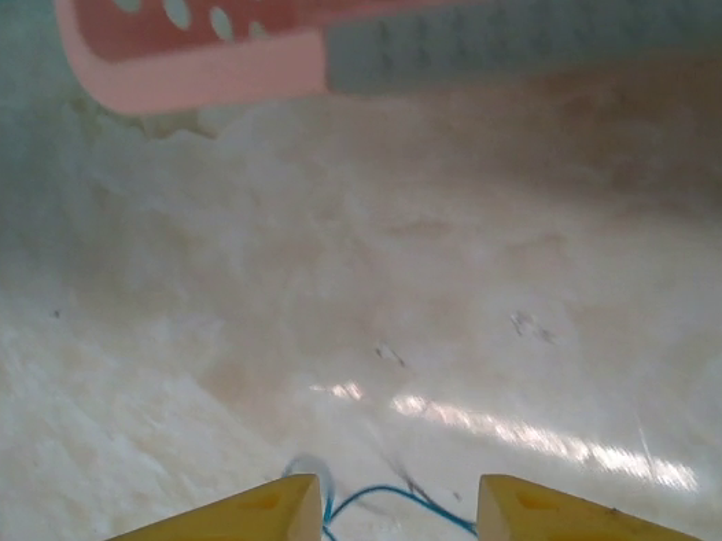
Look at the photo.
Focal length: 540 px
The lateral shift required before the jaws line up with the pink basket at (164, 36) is 0.056 m to the left.
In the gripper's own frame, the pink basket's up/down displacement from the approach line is 0.073 m up.
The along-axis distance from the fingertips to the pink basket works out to 0.075 m.
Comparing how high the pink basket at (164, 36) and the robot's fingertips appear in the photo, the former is higher.
